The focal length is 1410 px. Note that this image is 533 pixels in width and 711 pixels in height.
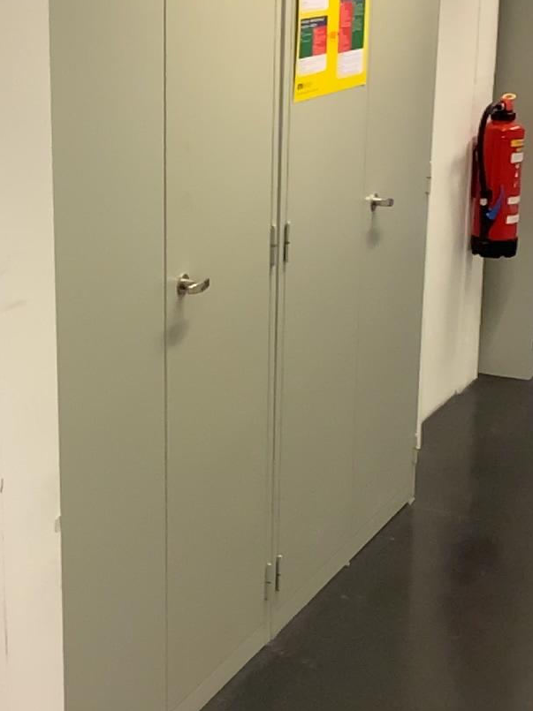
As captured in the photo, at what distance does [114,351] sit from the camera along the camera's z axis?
2541 millimetres

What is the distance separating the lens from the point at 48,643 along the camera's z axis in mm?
2196

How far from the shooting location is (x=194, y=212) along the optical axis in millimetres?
2760

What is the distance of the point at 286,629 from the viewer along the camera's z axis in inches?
133

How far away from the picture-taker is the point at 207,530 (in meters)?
2.98

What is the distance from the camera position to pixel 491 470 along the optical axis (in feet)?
14.5

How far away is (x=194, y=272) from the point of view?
2792 mm

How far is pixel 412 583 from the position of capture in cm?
366
